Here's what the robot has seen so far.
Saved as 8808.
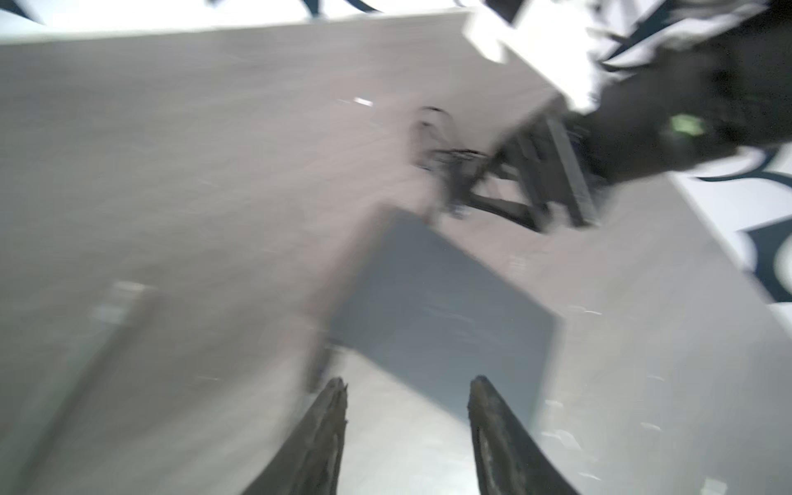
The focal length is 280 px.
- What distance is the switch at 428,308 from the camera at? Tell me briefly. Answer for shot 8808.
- Maybe 19.7 centimetres.
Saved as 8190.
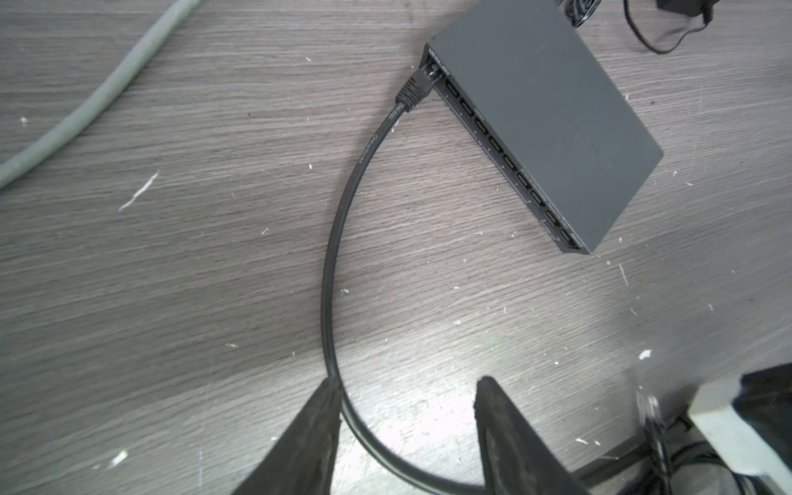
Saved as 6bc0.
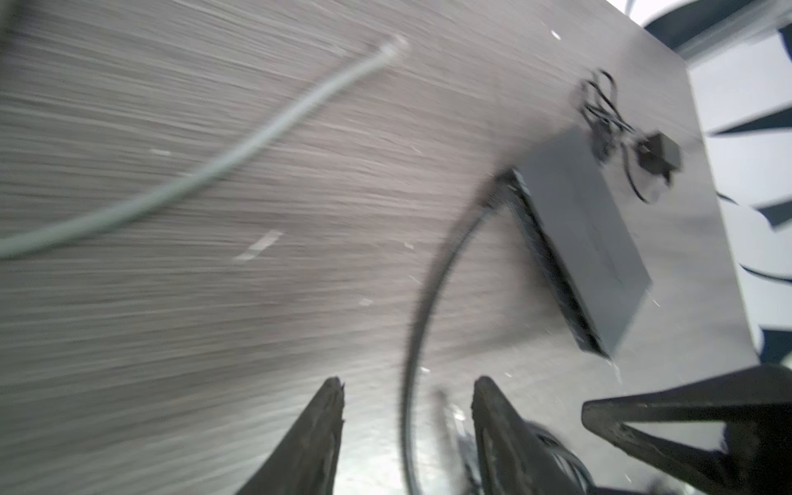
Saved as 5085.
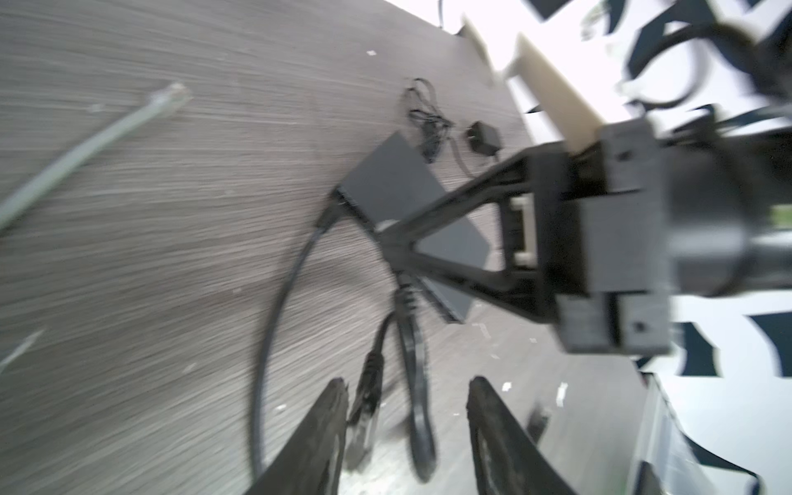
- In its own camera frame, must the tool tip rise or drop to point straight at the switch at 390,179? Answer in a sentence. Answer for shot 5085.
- Shift up, then it points at the switch at 390,179.
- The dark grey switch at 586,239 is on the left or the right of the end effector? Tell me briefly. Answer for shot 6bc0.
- Confirmed: right.
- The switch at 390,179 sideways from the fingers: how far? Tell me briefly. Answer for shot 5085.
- Roughly 1.0 centimetres to the left.
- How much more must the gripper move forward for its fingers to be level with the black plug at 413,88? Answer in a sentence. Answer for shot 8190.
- It's 12.4 centimetres.
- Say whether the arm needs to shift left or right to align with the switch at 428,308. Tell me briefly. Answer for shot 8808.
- right
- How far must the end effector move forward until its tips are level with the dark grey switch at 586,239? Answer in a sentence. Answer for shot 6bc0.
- I'd say 13.5 centimetres.
